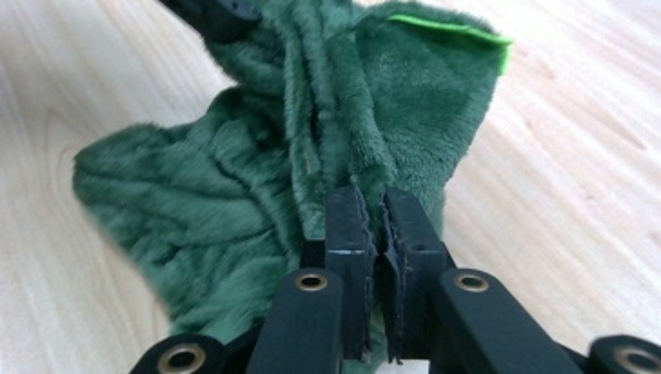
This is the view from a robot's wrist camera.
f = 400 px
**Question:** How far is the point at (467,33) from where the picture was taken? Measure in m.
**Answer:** 0.127 m

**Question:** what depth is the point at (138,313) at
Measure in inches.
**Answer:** 6.5 in

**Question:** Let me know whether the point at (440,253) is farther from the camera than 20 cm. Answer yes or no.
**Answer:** no

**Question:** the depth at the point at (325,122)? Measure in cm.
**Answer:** 11.5 cm

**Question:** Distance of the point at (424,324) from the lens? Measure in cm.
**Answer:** 7.6 cm

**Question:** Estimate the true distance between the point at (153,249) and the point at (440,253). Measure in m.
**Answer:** 0.136 m

